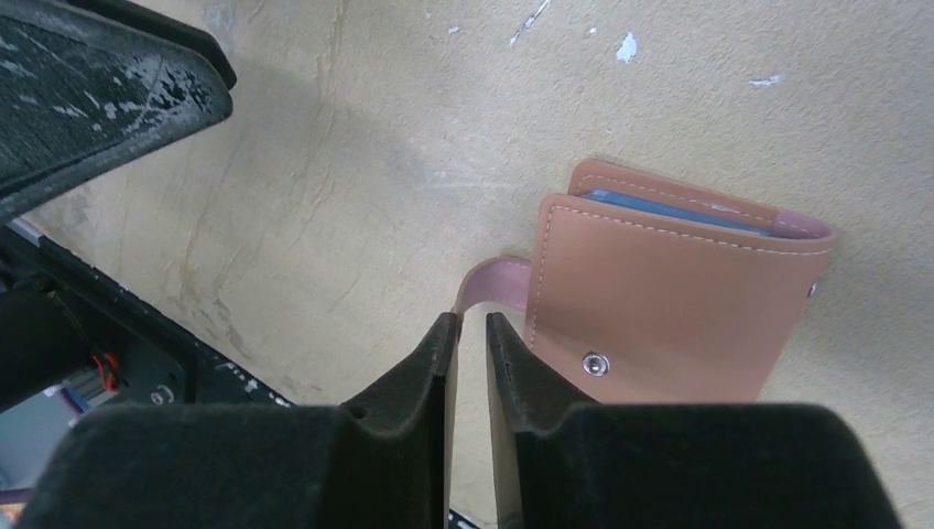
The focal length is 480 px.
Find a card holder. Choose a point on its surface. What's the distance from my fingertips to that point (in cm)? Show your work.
Where the fingertips would meet: at (470, 321), depth ≈ 15.0 cm
Card holder: at (666, 298), depth ≈ 13.6 cm
Ahead = object depth − fingertip depth = 13.6 − 15.0 = -1.4 cm
Right of the fingertips ≈ 5.6 cm
Down from the fingertips ≈ -0.8 cm
Straight-line distance = √(ahead² + right² + down²) = √((-1.4)² + 5.6² + (-0.8)²) = 5.8 cm
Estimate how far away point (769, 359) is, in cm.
13.7
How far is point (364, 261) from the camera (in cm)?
20.4
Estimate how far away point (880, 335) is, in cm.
13.8
